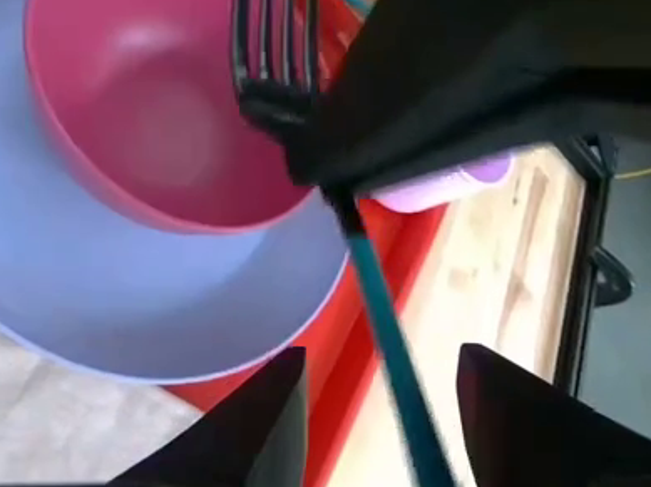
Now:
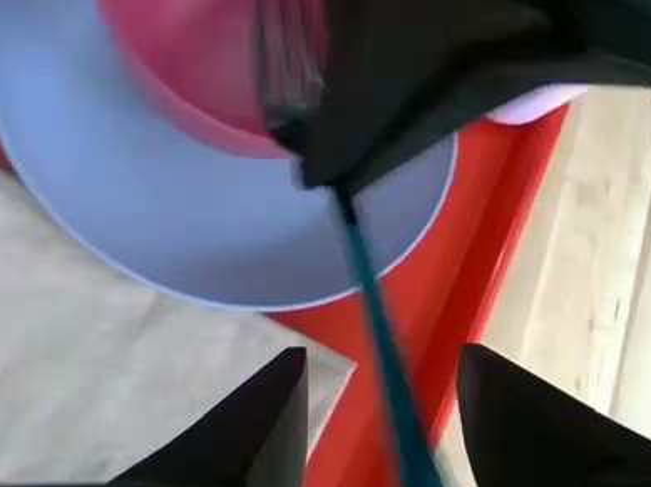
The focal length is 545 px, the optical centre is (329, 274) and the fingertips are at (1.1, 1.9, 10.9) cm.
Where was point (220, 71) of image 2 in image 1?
[131, 140]
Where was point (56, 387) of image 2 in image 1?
out of view
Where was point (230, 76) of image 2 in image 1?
[141, 146]
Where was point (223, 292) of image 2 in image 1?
[108, 362]
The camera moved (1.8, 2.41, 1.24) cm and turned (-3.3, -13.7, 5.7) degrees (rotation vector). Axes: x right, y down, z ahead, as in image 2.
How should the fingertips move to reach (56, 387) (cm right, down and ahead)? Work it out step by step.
In image 1: out of view, so can't triangulate
Depth ≈ 24.5 cm
Right of the camera = (x − centre x) × depth / focal length = (56 − 329) × 24.5 / 545 = -12.3 cm
Down from the camera = (y − centre y) × depth / focal length = (387 − 274) × 24.5 / 545 = 5.1 cm
Offset = (right, down, depth) − fingertips = (-12.3, 5.1, 24.5) − (1.1, 1.9, 10.9) = (-13.4, 3.2, 13.6) cm
Would the fingertips close on that exact spot? no
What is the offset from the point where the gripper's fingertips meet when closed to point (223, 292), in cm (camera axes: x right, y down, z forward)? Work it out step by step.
In image 1: (108, 362)
Lens distortion: small
Without the rotation = (108, 362) rotated by (3.3, 13.7, -5.7) degrees = (257, 339)
Disparity in y = 339 − 292 = 47 px
Pixels from centre = 339 − 274 = 65 px
Depth = (focal length × move down − pixels from centre × move ahead) / disparity = (545 × 2.41 − 65 × 1.24) / 47 = (1313.45 − 80.6) / 47 = 1232.85 / 47 = 26.2 cm
Right of the camera = (x − centre x) × depth / focal length = (223 − 329) × 26.2 / 545 = -5.1 cm
Down from the camera = (y − centre y) × depth / focal length = (292 − 274) × 26.2 / 545 = 0.9 cm
Offset = (right, down, depth) − fingertips = (-5.1, 0.9, 26.2) − (1.1, 1.9, 10.9) = (-6.2, -1.0, 15.3) cm
Would the fingertips close on that exact spot? no
